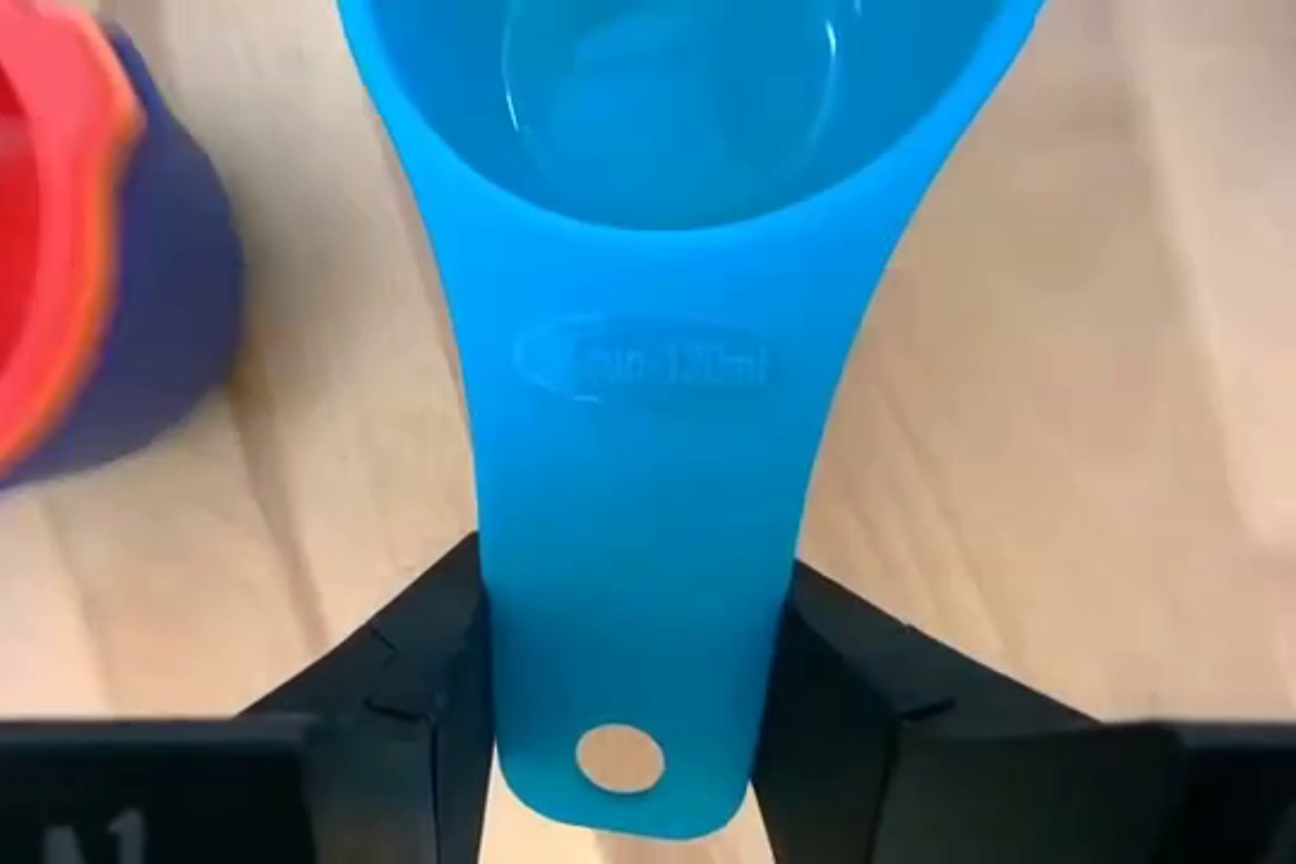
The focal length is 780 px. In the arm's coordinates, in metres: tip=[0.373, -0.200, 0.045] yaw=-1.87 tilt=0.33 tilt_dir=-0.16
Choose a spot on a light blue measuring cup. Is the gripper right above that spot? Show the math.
Light blue measuring cup: pixel (668, 97)
Spot straight below the gripper: (613, 573)
Gap right in the picture ≈ 0.006 m
Gap up in the picture ≈ 0.057 m
Picture right, in the arm's axes = (cos(yaw), sin(yaw)) = (cos(-1.87), sin(-1.87)) = (-0.295, -0.956)
Picture up, in the arm's axes = (-sin(yaw), cos(yaw)) = (0.956, -0.295)
Move = gap right × picture right + gap up × picture up = 0.006 × (-0.295, -0.956) + 0.057 × (0.956, -0.295) = (0.053, -0.023) m
Target = tip + move = (0.373, -0.200) + (0.053, -0.023) = (0.426, -0.223) m
Length of the move = √(0.053² + (-0.023)²) = 0.058 m
Lined up (within 0.02 m)? 0.058 ≥ 0.02, so no
